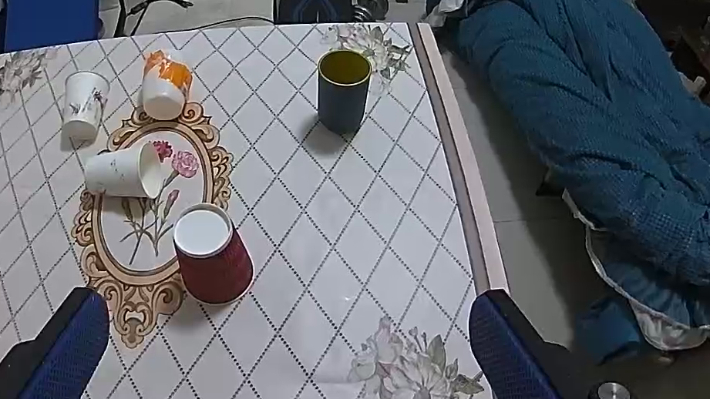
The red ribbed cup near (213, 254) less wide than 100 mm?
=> yes
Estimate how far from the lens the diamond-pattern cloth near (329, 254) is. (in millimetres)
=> 581 mm
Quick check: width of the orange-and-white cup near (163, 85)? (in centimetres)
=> 7.3 cm
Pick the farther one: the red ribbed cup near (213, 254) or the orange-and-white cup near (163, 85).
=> the orange-and-white cup
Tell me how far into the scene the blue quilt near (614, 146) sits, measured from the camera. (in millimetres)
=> 1056 mm
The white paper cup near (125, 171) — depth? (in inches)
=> 23.1 in
